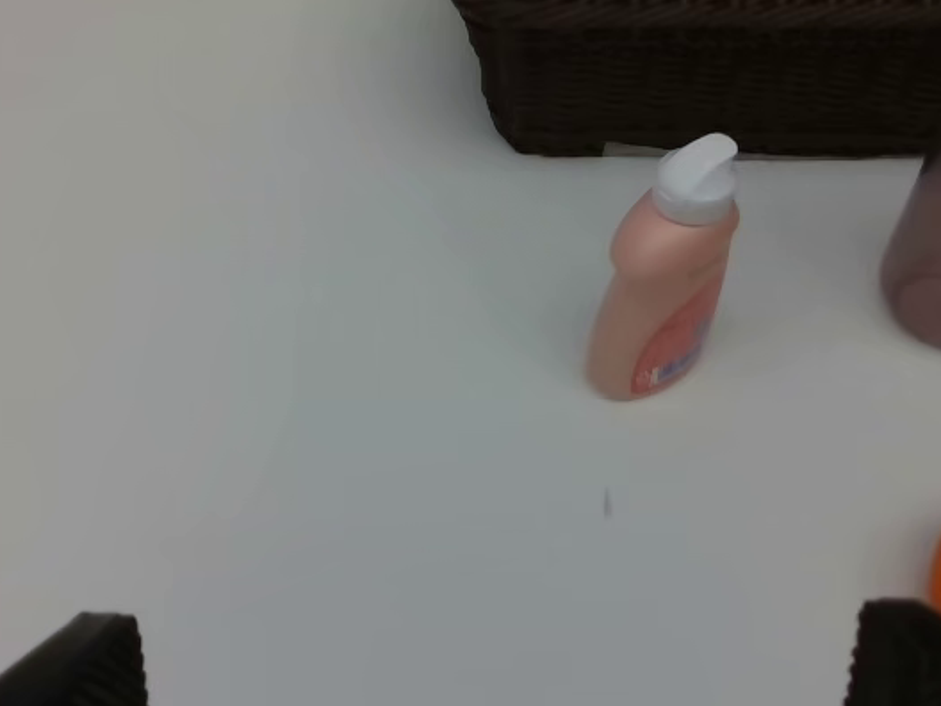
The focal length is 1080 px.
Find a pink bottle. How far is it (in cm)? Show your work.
Location: (663, 280)
Endpoints: (609, 252), (722, 281)
Size in the image = √((722 − 609)² + (281 − 252)²) = 117 px
Physical size ≈ 4.8 cm
Distance from the camera = focal length × physical size ÷ size in the image = 1080 × 4.8 ÷ 117 = 44.3 cm
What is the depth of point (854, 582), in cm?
41.3
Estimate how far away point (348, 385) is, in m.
0.468
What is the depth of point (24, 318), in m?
0.488
